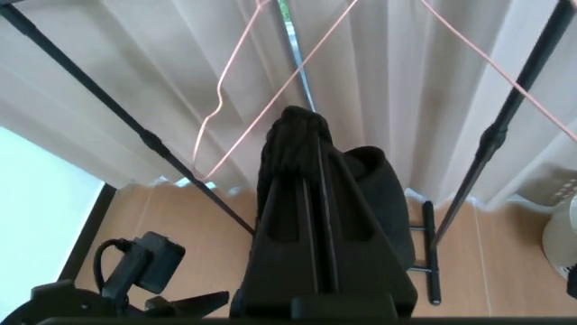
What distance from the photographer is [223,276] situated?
4.485 feet

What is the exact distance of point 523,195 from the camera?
109.9 centimetres

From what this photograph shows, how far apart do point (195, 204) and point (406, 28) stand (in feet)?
4.60

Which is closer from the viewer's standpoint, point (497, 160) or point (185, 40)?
point (185, 40)

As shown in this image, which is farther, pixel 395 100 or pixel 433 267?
pixel 433 267

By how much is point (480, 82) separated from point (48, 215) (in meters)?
1.85

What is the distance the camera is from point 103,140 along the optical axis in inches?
49.17

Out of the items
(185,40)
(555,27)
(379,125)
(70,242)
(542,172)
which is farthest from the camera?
(70,242)

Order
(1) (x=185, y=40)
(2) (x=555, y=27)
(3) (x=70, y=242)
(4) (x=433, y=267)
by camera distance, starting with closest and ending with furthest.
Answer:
1. (2) (x=555, y=27)
2. (1) (x=185, y=40)
3. (4) (x=433, y=267)
4. (3) (x=70, y=242)

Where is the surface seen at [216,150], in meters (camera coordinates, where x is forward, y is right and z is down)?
(1.114, -0.270, -0.043)

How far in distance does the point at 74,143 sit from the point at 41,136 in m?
0.14

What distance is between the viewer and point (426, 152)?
0.94 m

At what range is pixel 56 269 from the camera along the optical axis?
1.47m

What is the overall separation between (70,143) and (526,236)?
1.96 m

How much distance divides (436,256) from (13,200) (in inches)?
72.57

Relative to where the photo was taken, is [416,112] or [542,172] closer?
[416,112]

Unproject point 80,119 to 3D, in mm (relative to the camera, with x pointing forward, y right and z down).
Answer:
(1115, -798, -161)

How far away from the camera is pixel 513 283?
106.3 cm

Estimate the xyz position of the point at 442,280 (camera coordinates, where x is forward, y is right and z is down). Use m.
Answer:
(1.128, 0.599, 0.460)

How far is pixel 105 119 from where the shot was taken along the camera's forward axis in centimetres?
109.1

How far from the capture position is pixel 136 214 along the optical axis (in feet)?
5.60

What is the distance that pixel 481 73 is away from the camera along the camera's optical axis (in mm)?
589

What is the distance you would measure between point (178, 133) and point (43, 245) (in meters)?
1.02
